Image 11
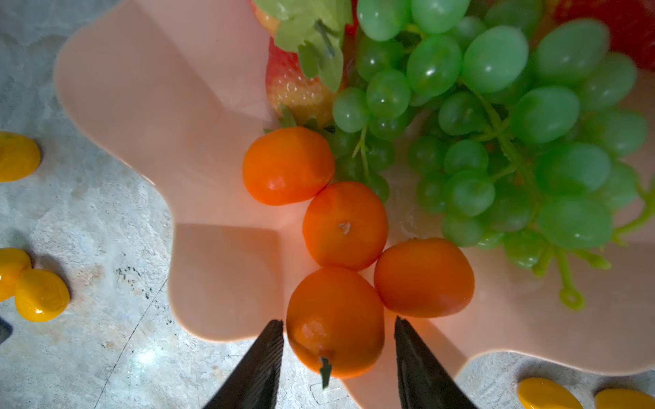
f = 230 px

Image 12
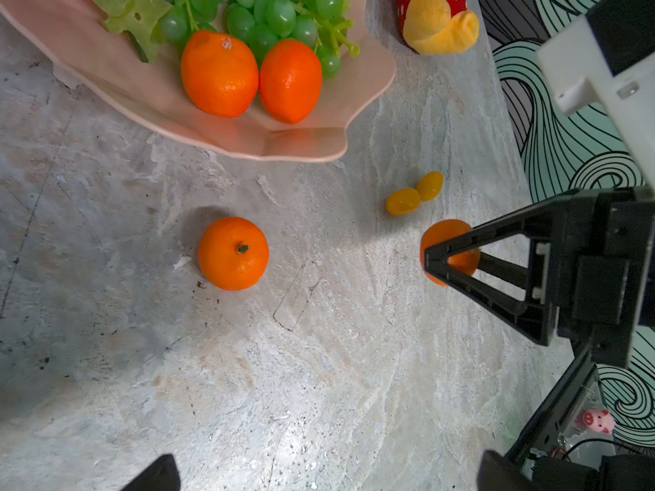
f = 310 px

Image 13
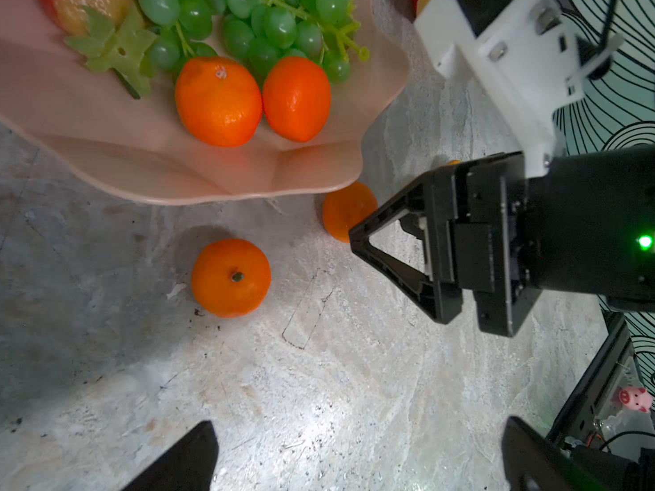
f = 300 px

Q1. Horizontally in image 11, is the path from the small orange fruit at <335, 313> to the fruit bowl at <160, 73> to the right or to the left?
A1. left

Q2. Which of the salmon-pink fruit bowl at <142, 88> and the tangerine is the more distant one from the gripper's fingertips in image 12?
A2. the salmon-pink fruit bowl

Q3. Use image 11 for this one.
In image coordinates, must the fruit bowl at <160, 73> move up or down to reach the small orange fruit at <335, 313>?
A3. down

